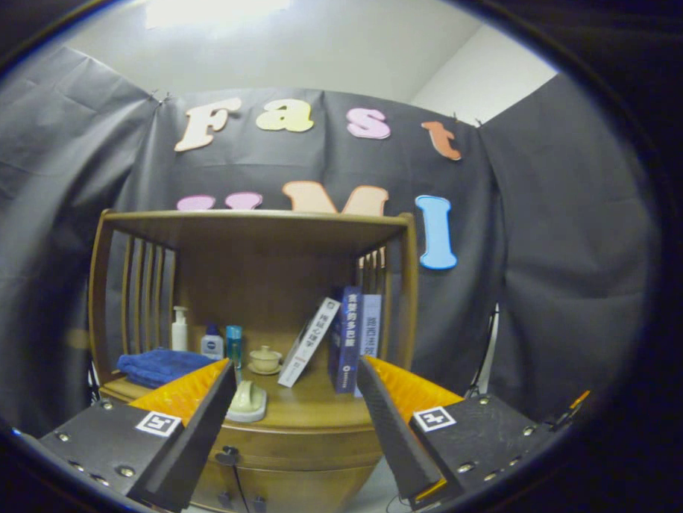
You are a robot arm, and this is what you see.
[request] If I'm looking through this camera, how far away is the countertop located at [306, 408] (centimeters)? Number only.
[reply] 35.8
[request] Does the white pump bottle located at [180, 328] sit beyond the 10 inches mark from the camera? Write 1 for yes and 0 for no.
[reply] 1
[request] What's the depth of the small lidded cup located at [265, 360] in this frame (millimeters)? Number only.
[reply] 496
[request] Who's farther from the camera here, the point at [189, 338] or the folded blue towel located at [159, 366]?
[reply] point at [189, 338]
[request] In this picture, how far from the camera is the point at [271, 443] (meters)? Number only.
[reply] 0.282
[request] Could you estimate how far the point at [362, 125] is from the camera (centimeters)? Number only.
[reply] 92.4
